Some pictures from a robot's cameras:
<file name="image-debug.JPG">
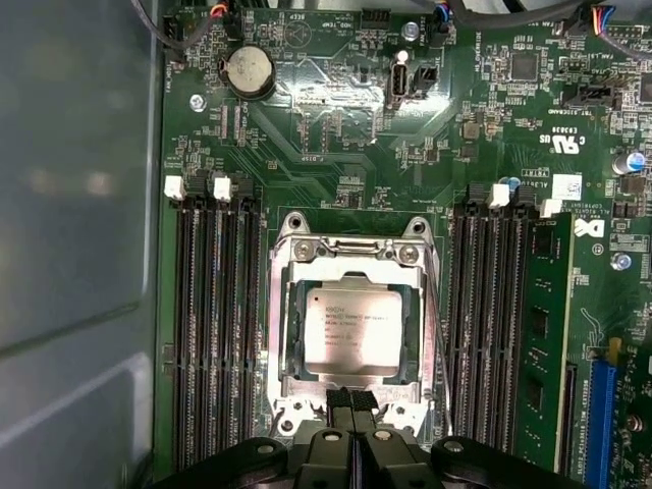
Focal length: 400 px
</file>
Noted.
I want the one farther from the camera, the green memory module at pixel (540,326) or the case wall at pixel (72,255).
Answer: green memory module
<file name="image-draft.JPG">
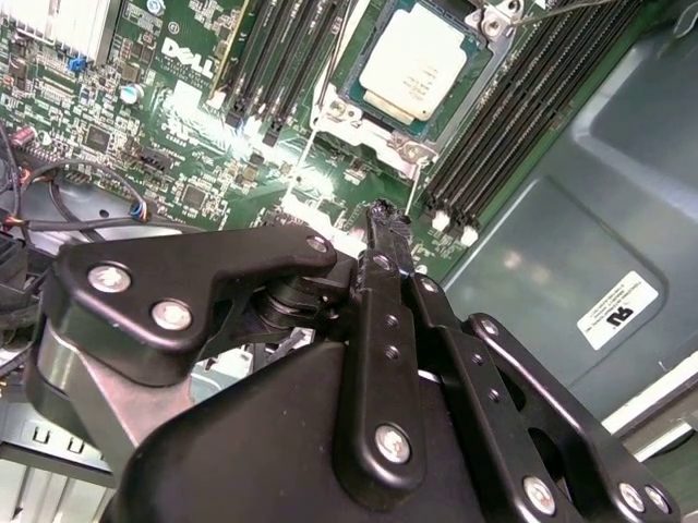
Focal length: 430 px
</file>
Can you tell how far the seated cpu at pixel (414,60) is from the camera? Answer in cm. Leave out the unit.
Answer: 20.8
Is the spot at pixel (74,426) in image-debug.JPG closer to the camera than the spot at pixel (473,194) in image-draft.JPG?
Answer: Yes.
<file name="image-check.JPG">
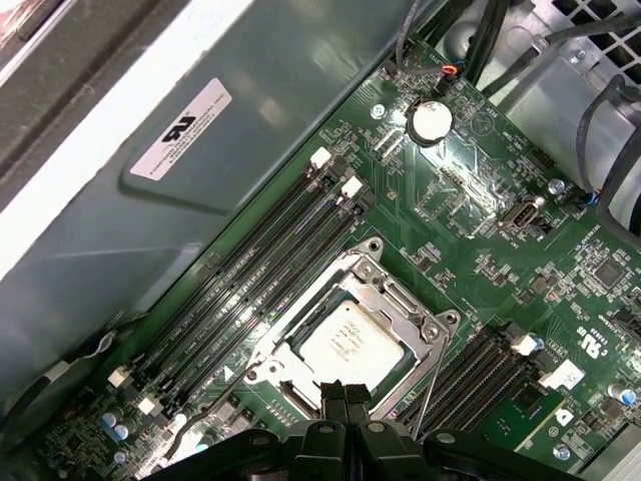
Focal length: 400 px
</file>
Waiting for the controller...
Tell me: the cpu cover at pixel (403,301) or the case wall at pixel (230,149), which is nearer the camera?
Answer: case wall
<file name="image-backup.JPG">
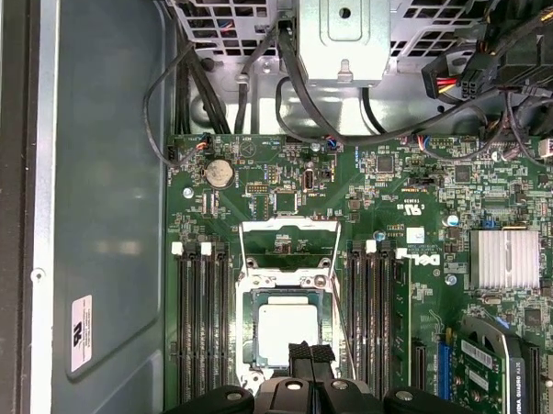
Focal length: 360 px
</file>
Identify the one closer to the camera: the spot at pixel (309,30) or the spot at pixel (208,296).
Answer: spot at pixel (309,30)
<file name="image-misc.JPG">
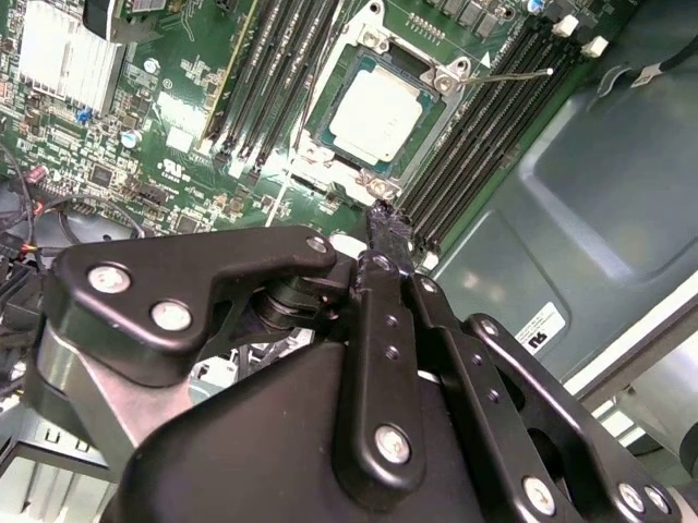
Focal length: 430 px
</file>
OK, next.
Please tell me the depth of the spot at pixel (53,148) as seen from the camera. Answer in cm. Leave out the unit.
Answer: 25.7
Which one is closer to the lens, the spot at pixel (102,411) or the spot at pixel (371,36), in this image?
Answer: spot at pixel (102,411)
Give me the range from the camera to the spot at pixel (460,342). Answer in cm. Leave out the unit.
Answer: 10.0
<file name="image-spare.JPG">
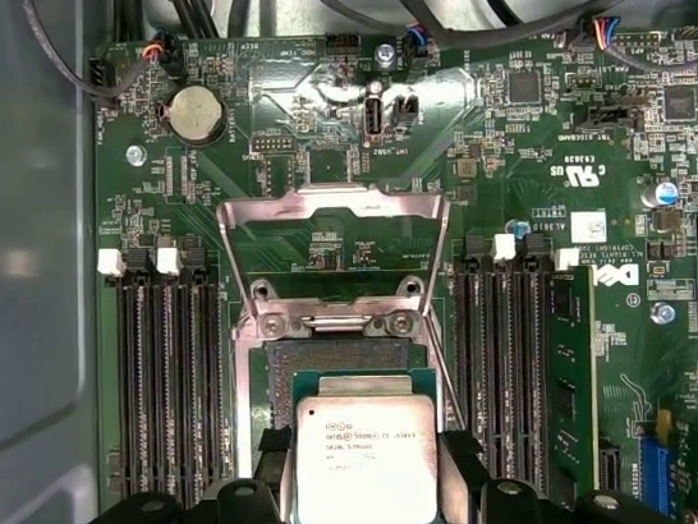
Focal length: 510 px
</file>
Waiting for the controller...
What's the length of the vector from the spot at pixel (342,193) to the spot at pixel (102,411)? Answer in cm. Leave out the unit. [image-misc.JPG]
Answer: 22.2
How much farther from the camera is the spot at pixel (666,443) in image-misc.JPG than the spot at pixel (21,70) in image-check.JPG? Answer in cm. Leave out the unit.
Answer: 26.2
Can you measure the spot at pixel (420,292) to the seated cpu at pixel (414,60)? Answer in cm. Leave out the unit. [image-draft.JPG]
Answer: 13.5
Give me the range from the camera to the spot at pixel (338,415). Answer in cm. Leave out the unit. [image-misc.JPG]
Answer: 7.3
